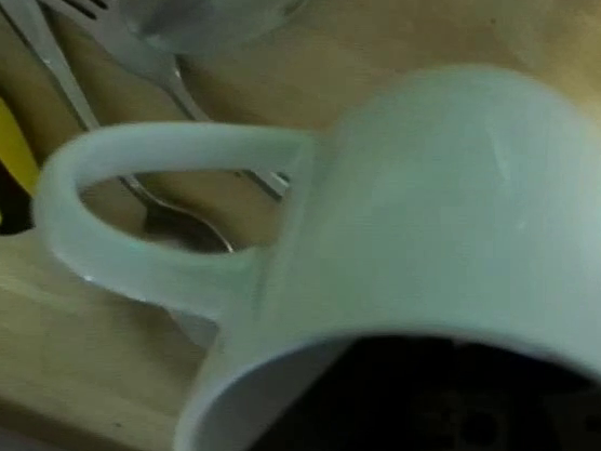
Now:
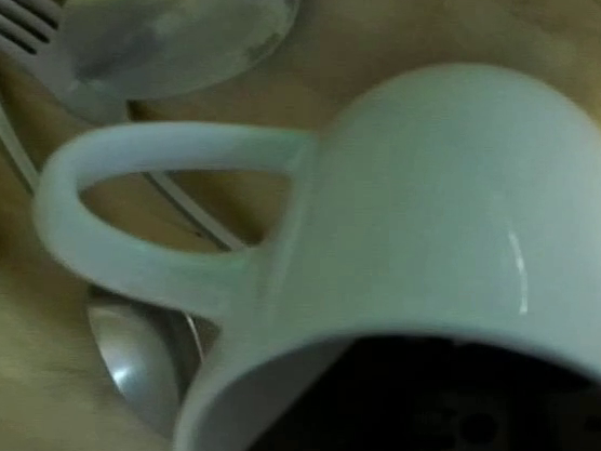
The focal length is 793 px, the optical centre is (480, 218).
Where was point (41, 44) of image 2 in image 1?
[101, 10]
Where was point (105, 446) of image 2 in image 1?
[153, 372]
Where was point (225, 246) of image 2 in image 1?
[261, 182]
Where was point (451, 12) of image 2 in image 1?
out of view
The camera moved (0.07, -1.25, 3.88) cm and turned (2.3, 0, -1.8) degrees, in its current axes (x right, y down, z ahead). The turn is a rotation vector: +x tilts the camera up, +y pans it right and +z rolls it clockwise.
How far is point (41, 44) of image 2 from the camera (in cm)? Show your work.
In image 1: (101, 10)
Lens distortion: small
With the camera's turn undone = (101, 10) rotated by (-2.3, 0, 1.8) degrees = (111, 32)
Disparity in x = 111 − 41 = 70 px
Pixels from centre = 111 − 480 = -369 px
Depth = (focal length × move right − pixels from centre × move ahead) ÷ disparity = (793 × 0.07 − (-369) × 3.88) ÷ 70 = (55.51 − (-1431.72)) ÷ 70 = 1487.23 ÷ 70 = 21.2 cm
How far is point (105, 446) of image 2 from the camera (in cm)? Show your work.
In image 1: (153, 372)
Lens distortion: small
With the camera's turn undone = (153, 372) rotated by (-2.3, 0, 1.8) degrees = (145, 395)
Disparity in y = 395 − 446 = -51 px
Pixels from centre = 395 − 218 = 177 px
Depth = (focal length × move down − pixels from centre × move ahead) ÷ disparity = (793 × (-1.25) − 177 × 3.88) ÷ (-51) = (-991.25 − 686.76) ÷ (-51) = -1678.01 ÷ (-51) = 32.9 cm
